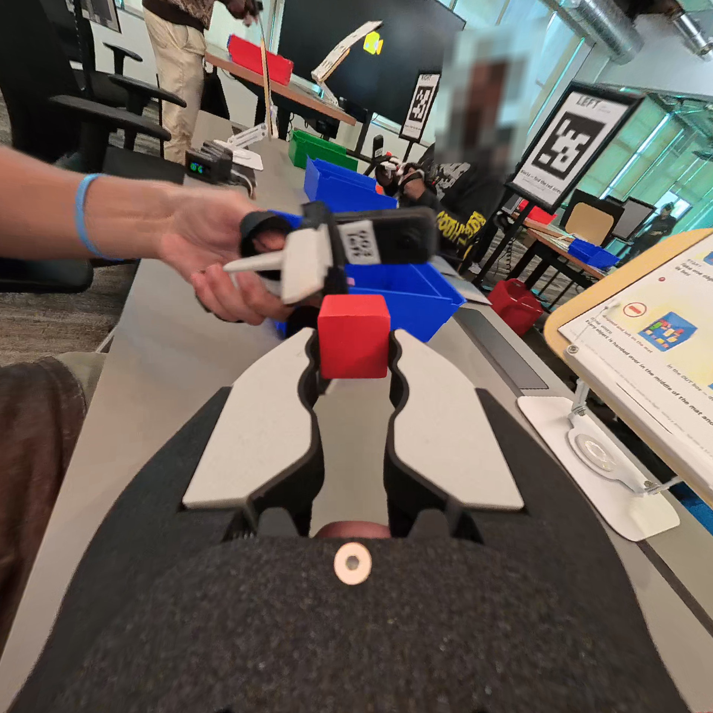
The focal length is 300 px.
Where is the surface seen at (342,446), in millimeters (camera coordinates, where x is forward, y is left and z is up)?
(327, 15, -98)

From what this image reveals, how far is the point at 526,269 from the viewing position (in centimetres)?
402.9

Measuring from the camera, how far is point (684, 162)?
16.251ft

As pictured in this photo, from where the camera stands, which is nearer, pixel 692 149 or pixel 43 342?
pixel 43 342

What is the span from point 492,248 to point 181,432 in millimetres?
4125

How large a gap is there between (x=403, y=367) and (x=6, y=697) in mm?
261

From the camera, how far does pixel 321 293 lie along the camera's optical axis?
9.43 inches

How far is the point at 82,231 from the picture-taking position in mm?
255

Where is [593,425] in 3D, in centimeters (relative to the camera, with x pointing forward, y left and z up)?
(53.1, -42.2, -12.2)

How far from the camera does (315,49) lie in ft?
9.23

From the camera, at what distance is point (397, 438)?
7.6 cm

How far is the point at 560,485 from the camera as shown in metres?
0.07

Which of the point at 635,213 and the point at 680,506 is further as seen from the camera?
the point at 635,213

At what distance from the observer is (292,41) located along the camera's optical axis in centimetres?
274.8

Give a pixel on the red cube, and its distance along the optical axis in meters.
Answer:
(353,341), 0.127 meters

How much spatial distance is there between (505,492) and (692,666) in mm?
449

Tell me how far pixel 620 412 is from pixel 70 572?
0.53 meters

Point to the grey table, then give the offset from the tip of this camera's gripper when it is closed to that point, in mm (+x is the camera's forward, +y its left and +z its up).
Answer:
[162, 347], offset (196, 219, 0)

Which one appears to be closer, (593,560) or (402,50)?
(593,560)
